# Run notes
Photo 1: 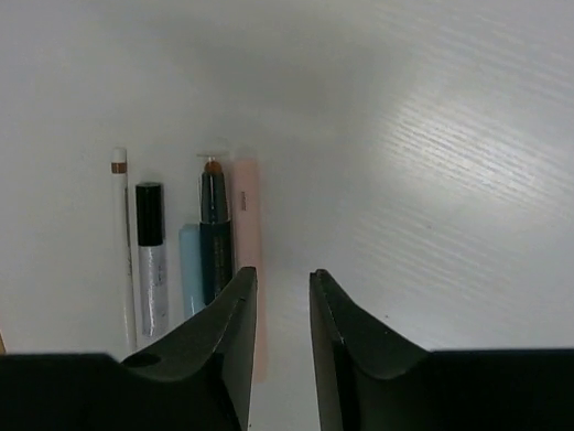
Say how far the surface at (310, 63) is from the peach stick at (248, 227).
About 9.2cm
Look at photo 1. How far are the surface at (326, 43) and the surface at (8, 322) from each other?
About 26.5cm
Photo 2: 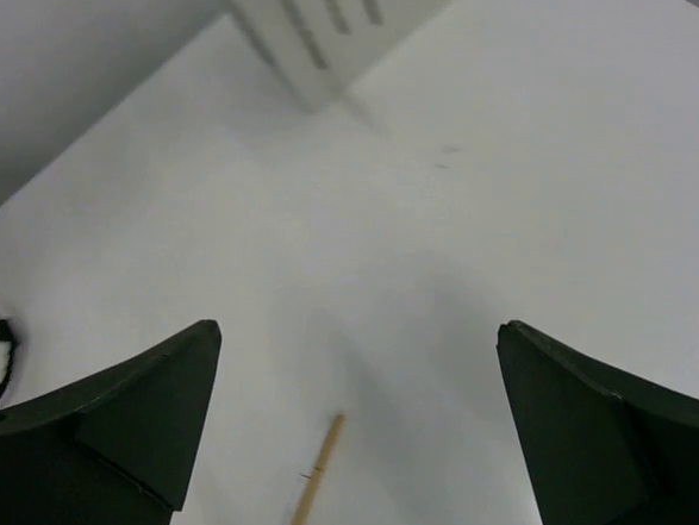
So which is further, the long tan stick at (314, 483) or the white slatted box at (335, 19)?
The white slatted box
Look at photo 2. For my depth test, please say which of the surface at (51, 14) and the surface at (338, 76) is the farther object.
The surface at (51, 14)
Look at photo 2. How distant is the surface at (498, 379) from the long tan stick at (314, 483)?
About 14.6cm
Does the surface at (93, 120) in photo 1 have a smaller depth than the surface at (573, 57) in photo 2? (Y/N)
Y
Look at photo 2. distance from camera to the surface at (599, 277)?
About 30.9cm
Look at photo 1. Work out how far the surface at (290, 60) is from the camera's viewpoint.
About 21.8cm
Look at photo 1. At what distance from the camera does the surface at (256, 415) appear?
About 27.1cm
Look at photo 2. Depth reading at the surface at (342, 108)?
About 44.0cm
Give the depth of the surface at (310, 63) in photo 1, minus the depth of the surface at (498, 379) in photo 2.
-9.3cm
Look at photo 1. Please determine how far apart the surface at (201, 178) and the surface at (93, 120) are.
About 6.9cm
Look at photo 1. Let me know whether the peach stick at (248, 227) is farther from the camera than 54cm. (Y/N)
N
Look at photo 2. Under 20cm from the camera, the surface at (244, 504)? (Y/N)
N
